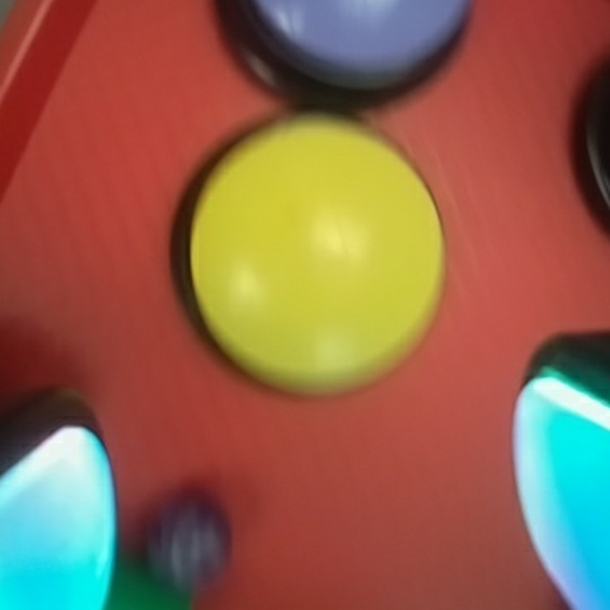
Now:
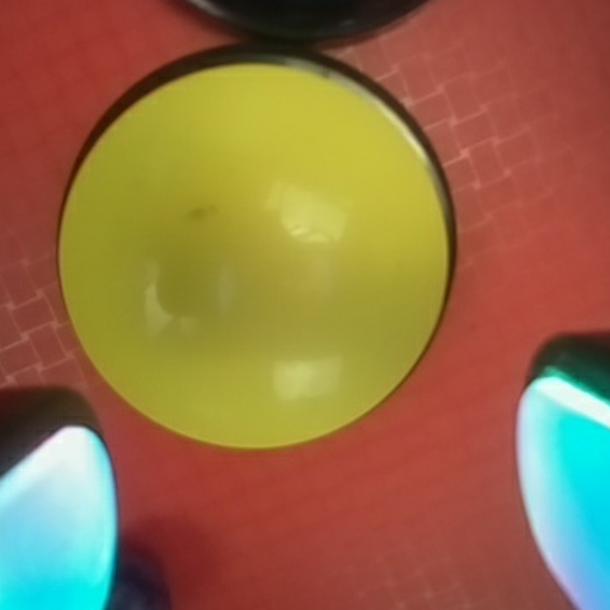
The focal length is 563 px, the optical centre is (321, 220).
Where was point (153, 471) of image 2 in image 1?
[217, 426]
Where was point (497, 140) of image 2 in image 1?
[469, 186]
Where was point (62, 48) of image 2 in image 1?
[170, 113]
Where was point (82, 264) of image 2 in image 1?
[205, 253]
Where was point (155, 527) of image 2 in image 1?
[215, 472]
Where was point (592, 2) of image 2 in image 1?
[533, 94]
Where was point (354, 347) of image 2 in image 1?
[380, 312]
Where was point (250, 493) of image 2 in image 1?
[290, 444]
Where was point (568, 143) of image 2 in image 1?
[518, 190]
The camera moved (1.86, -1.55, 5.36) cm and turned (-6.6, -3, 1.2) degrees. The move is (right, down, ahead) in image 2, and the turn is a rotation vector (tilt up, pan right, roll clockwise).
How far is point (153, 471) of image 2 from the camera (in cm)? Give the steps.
In image 1: (217, 426)
Lens distortion: small
Without the rotation = (217, 426) rotated by (6.6, 3, -1.2) degrees = (254, 356)
Shift in y = 356 - 471 = -115 px
Pixels from centre = 356 - 220 = 136 px
Depth = (focal length · move down - pixels from centre · move ahead) / shift = (563 · (-1.55) - 136 · 5.36) / (-115) = (-872.65 - 728.96) / (-115) = -1601.61 / (-115) = 13.9 cm
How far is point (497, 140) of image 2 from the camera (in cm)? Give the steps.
In image 1: (469, 186)
Lens distortion: small
Without the rotation = (469, 186) rotated by (6.6, 3, -1.2) degrees = (502, 116)
Shift in y = 116 - 140 = -24 px
Pixels from centre = 116 - 220 = -104 px
Depth = (focal length · move down - pixels from centre · move ahead) / shift = (563 · (-1.55) - (-104) · 5.36) / (-24) = (-872.65 - (-557.44)) / (-24) = -315.21 / (-24) = 13.1 cm
